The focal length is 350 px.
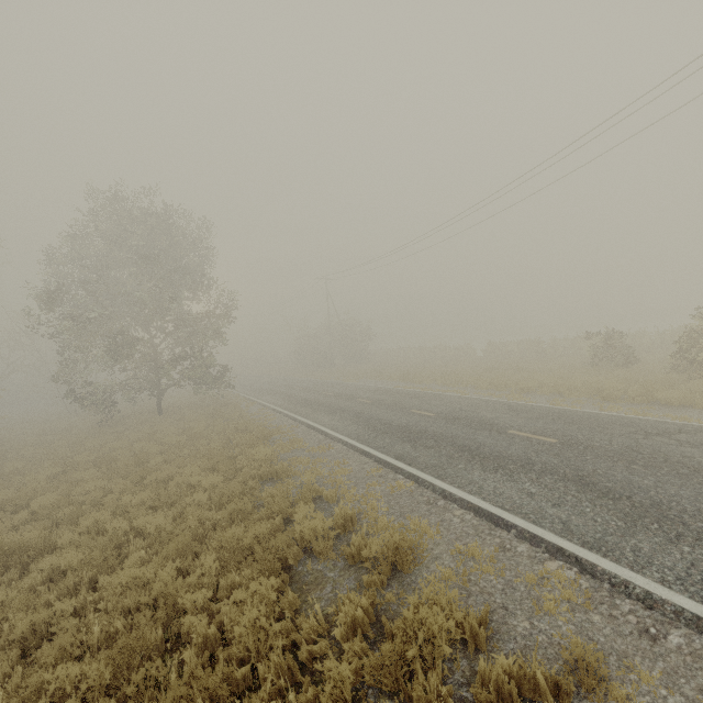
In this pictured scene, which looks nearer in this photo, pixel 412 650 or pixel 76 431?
pixel 412 650

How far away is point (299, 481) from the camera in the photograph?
9570mm

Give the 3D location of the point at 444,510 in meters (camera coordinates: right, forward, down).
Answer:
(1.88, 7.14, 3.22)

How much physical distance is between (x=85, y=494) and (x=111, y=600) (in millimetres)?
7116

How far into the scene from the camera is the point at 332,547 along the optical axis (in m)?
6.36

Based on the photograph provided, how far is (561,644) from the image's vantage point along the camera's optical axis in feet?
13.0

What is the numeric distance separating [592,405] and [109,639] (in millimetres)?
14969

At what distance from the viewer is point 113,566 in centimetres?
690

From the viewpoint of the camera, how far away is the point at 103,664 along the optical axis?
4156 mm

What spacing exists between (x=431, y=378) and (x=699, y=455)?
53.0 ft

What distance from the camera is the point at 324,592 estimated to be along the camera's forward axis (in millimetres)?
5352

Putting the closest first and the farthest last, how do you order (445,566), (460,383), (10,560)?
(445,566), (10,560), (460,383)

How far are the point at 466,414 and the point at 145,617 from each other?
11.0 meters

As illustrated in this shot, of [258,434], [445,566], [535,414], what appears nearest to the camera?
[445,566]

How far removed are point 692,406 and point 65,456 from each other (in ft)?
82.1

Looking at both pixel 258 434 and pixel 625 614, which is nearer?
pixel 625 614

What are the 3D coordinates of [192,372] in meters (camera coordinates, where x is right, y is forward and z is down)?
(-9.81, 21.72, 1.32)

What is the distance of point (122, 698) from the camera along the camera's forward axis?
4086mm

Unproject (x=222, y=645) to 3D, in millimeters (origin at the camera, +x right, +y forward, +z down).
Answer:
(-1757, 4785, 4000)

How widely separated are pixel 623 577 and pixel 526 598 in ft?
4.20

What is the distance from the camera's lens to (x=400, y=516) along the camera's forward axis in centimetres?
715

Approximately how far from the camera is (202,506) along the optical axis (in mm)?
8125
